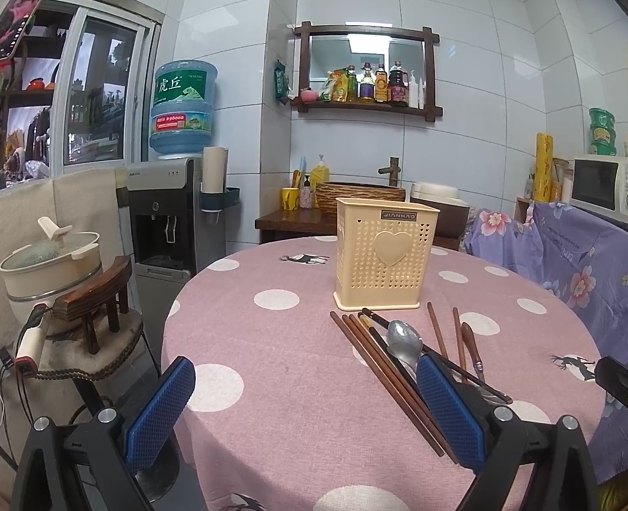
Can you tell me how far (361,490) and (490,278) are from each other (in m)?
0.57

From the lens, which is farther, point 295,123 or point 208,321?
point 295,123

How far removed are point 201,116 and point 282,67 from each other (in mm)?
482

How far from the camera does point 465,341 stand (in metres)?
0.31

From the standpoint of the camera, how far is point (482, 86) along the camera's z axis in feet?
3.56

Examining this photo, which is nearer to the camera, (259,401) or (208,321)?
(259,401)

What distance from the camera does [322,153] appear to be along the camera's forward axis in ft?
4.55

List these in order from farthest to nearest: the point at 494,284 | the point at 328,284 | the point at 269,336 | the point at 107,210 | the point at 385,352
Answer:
the point at 107,210, the point at 494,284, the point at 328,284, the point at 269,336, the point at 385,352

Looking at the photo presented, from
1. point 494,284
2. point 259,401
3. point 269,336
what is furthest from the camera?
point 494,284

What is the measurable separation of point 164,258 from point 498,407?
3.730 feet

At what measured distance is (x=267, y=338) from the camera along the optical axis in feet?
1.05

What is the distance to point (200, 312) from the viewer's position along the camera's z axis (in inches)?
14.46

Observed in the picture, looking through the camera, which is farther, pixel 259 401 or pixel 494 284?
pixel 494 284

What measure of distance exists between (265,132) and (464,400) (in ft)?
3.89

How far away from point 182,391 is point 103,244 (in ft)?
3.44

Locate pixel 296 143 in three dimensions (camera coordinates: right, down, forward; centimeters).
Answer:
(-9.0, -60.2, 139.9)

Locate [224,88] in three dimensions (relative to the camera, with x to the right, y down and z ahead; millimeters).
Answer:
(-374, -727, 989)

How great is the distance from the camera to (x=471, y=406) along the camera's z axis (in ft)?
0.22

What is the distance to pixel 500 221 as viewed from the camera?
2.843 feet

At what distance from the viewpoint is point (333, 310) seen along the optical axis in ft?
1.30

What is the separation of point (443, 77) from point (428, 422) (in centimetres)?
155.9

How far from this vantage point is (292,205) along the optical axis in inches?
52.02

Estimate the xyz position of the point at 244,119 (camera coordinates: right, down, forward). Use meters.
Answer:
(-0.279, -0.566, 1.020)
